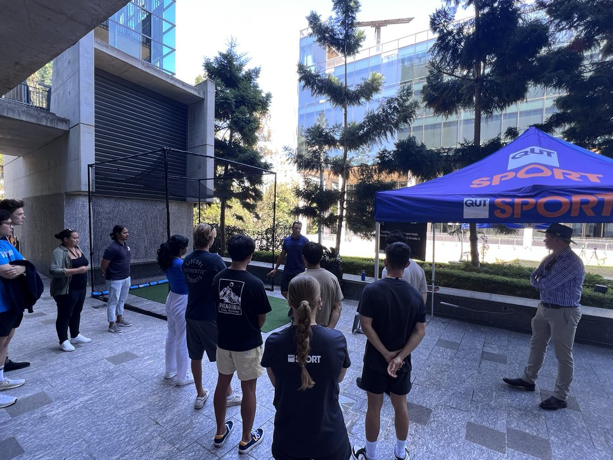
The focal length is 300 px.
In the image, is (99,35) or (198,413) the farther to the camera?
(99,35)

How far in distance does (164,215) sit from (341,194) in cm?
568

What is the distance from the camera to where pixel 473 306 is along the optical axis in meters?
5.65

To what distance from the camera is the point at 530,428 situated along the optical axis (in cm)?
274

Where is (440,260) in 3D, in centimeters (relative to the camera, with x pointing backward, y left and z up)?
(-1424, -621, -143)

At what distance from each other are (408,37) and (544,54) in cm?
1815

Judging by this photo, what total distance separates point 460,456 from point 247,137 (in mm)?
11728

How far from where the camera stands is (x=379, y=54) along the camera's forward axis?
2530 centimetres

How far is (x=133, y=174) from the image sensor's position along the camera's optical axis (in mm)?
8831

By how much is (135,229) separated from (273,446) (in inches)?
349

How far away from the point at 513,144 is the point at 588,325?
3.02m

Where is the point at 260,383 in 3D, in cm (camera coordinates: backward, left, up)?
(-340, 52, -172)

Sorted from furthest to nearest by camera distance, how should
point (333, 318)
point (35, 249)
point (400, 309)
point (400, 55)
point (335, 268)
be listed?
point (400, 55)
point (35, 249)
point (335, 268)
point (333, 318)
point (400, 309)

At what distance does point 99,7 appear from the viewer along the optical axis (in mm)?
2786

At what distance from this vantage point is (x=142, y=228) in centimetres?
894

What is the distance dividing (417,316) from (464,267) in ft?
24.7

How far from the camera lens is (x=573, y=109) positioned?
7.04 metres

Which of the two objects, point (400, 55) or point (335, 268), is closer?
point (335, 268)

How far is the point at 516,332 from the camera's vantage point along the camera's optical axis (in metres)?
5.15

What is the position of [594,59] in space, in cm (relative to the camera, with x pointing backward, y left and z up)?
(-854, -787, 465)

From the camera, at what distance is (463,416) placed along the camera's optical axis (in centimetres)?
288

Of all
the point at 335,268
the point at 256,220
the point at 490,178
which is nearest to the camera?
the point at 490,178
